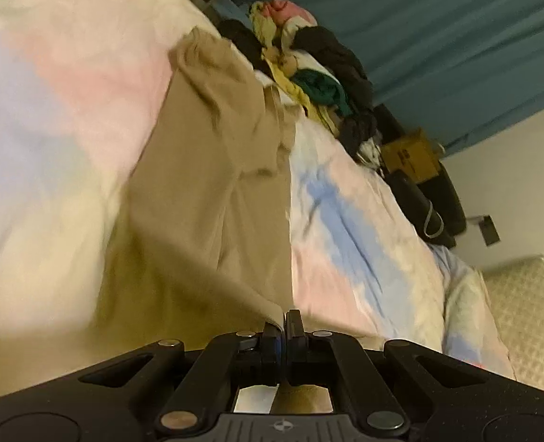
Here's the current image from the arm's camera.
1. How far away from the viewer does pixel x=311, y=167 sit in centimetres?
about 68cm
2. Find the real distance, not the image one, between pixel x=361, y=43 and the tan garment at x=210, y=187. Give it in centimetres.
about 154cm
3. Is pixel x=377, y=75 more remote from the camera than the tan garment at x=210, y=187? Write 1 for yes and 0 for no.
1
